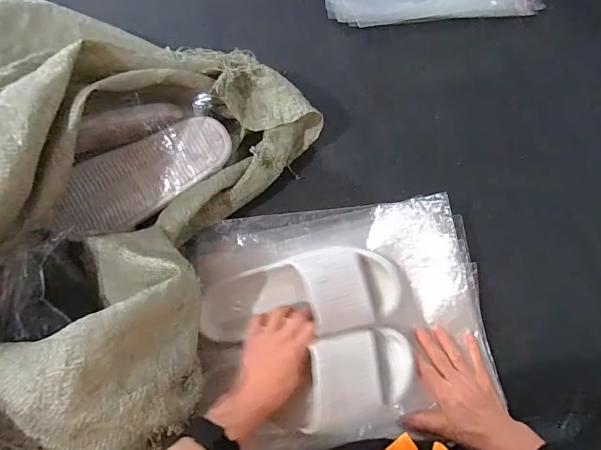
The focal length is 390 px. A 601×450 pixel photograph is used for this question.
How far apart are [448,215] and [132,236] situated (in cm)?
39.5

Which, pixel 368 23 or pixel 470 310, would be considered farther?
pixel 368 23

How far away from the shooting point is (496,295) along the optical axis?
3.146 feet

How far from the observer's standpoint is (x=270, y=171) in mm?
573

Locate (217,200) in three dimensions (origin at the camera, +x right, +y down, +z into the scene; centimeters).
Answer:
(-11.1, -3.6, 55.7)

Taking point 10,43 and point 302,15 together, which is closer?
point 10,43

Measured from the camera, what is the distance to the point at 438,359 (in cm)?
51.9

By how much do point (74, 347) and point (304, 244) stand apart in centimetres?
28.2

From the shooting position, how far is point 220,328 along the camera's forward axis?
51.9 cm

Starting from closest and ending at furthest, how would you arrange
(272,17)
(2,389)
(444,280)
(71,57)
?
(2,389) < (71,57) < (444,280) < (272,17)

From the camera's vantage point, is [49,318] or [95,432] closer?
[95,432]

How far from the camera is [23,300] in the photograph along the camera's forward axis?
44.5 centimetres

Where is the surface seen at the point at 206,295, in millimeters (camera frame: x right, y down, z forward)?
(-119, 90, 539)

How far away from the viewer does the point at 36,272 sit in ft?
1.474

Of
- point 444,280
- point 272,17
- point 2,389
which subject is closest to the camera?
point 2,389

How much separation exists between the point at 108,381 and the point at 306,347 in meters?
0.199

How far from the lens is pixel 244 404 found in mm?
436

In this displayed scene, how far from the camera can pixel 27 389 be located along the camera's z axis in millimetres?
373

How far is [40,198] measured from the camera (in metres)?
0.458

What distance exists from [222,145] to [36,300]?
0.272 meters

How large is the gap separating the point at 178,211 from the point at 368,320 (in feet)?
0.922

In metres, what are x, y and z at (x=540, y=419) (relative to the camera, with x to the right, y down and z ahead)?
(0.562, 0.450, 0.904)

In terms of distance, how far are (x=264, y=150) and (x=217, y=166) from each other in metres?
0.069
